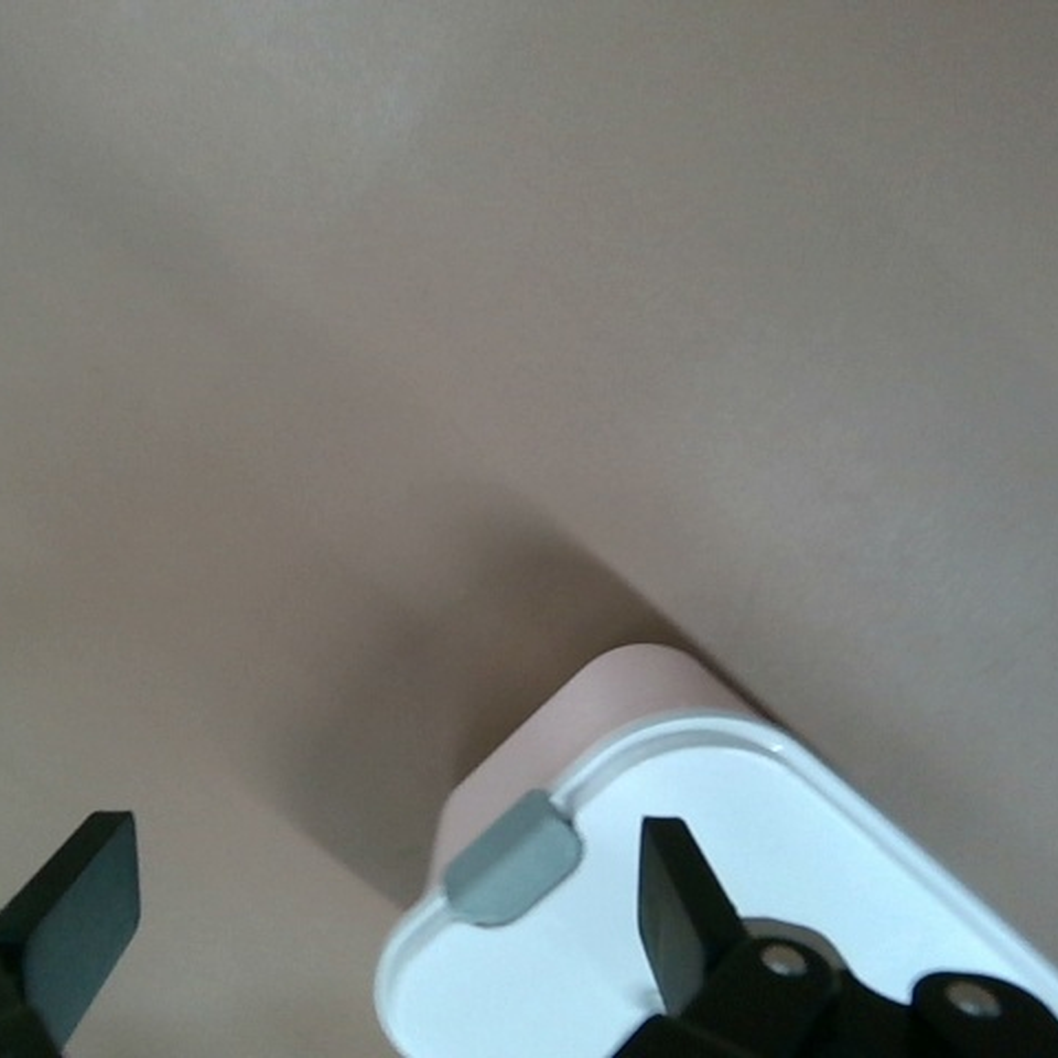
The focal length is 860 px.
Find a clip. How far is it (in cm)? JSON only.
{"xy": [512, 856], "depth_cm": 35.8}
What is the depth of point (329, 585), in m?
0.49
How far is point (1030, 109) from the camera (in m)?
0.41
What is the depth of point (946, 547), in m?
0.47
